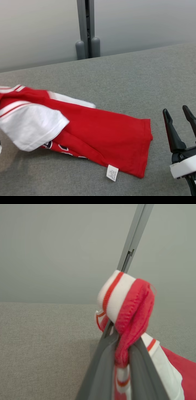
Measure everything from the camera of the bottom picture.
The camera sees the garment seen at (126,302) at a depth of 0.079 m.
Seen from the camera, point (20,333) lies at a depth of 0.299 m.
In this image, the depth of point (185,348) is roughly 0.347 m.
